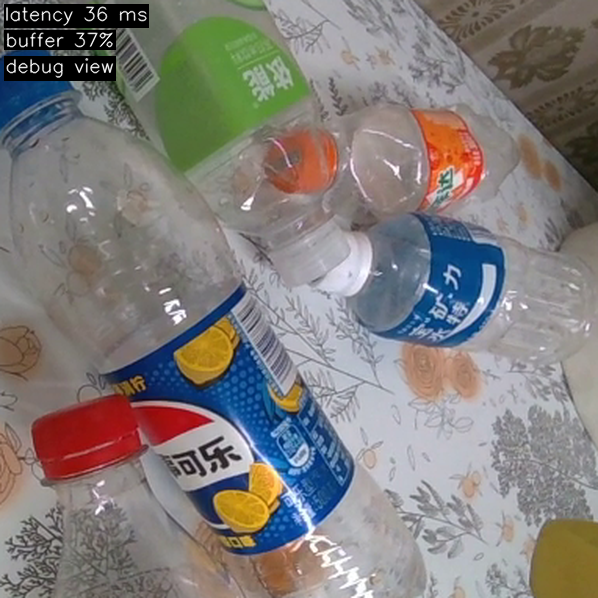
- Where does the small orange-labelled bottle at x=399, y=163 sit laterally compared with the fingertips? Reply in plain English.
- The left-right offset of the small orange-labelled bottle at x=399, y=163 with respect to the end effector is 8.6cm right.
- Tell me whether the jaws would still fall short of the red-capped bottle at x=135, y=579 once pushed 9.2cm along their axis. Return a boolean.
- False
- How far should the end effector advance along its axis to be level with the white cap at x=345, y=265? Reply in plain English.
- For the fingertips to be even with the white cap at x=345, y=265, the arm must advance 19.2cm.
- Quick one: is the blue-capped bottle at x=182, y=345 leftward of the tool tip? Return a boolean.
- True
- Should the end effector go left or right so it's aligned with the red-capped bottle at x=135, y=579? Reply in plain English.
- The side of the gripper that the red-capped bottle at x=135, y=579 is on is the left.
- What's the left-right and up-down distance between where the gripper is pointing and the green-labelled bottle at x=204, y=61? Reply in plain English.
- In the wrist camera view, aligning the jaws with the green-labelled bottle at x=204, y=61 takes a move of 0.7cm left and 6.3cm up.
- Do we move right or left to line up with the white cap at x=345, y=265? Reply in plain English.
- The white cap at x=345, y=265 lies to the gripper's right.
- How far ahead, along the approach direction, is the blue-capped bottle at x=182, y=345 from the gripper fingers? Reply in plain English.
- Along where the gripper points, the separation between its tips and the blue-capped bottle at x=182, y=345 is 9.1cm.
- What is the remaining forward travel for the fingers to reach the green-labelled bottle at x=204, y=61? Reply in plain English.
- The gripper's remaining advance to be level with the green-labelled bottle at x=204, y=61 is 16.6cm.
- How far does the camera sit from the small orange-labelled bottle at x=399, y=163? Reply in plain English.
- From the look of it, the small orange-labelled bottle at x=399, y=163 is 29.4cm from the camera.
